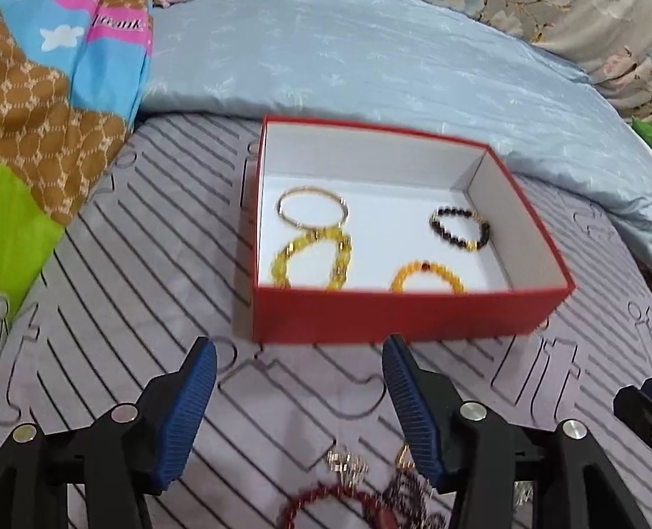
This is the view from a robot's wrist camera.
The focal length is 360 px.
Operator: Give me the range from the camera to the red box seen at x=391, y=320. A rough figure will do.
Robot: 215 mm.
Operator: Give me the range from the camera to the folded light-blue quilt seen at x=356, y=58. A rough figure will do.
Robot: 500 mm.
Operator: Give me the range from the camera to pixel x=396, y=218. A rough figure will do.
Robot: 328 mm.
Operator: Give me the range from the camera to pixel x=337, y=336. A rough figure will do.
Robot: 227 mm.
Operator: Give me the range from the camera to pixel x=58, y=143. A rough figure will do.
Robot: 299 mm.
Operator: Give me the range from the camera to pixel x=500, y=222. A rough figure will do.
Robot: 319 mm.
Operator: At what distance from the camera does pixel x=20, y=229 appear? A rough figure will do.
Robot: 225 mm.
